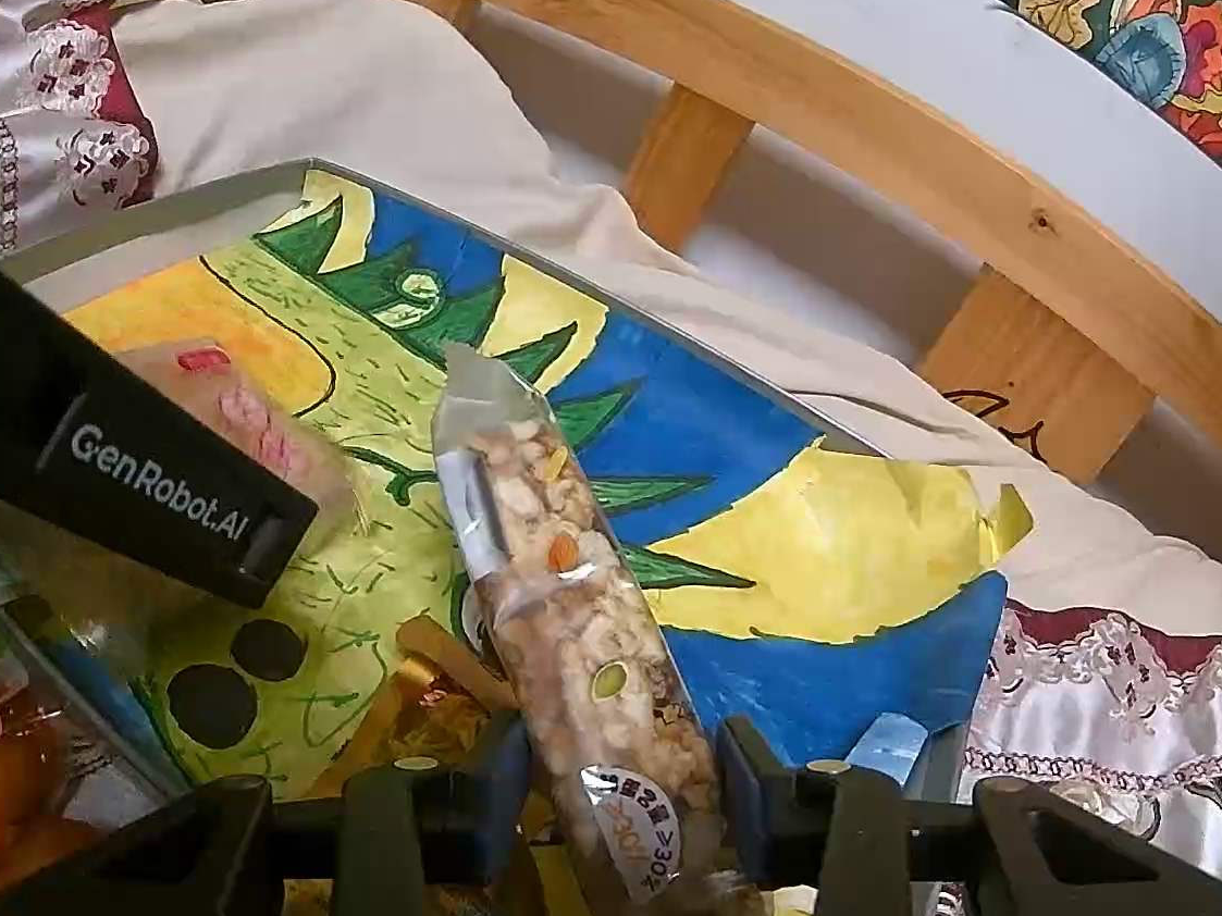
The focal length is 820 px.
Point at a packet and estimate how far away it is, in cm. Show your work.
Location: (616, 732)
Opposite edges: (504, 665), (650, 612)
Size in pixels = √((650 - 504)² + (665 - 612)²) = 155 px
True size ≈ 2.8 cm
Depth = focal length × true size / size in pixels = 820 × 2.8 / 155 = 14.8 cm
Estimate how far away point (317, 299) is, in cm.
31.9
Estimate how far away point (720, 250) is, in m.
0.43
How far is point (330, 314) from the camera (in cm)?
31.5
